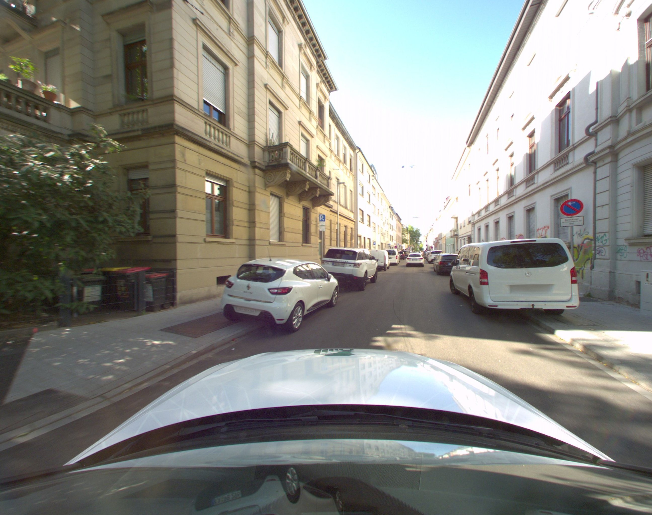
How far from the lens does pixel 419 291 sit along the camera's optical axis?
9.90 meters

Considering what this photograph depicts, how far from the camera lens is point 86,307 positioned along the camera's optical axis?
4.93 meters

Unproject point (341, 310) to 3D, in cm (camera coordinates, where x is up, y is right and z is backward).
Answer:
(-154, 31, -702)

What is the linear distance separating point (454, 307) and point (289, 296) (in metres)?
4.96

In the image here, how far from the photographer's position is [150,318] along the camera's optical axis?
216 inches

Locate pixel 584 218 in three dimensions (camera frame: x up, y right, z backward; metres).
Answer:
(1.22, 8.42, -8.10)

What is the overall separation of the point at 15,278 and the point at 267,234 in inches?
263

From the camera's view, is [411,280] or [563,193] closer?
[563,193]

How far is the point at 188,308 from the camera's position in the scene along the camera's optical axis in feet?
21.0

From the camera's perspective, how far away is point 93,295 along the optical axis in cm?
588

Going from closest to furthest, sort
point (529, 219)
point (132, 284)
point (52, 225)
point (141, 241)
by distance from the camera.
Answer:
point (52, 225) < point (132, 284) < point (141, 241) < point (529, 219)

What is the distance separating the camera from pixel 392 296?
342 inches

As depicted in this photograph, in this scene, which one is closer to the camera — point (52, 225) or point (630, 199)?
point (52, 225)

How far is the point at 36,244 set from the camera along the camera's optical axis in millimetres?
4328

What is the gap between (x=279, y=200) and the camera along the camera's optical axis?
11.4 metres

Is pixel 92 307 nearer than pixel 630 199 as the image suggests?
Yes

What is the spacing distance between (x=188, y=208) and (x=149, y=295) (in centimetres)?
258

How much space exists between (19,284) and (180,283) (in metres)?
2.78

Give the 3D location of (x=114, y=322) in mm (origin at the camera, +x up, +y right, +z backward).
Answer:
(-1370, -4559, -5139)

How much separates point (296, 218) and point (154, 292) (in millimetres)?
7529

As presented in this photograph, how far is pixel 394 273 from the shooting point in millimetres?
17938

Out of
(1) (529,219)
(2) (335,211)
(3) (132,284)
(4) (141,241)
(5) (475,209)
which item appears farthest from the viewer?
(5) (475,209)

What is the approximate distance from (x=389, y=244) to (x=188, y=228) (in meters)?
49.0
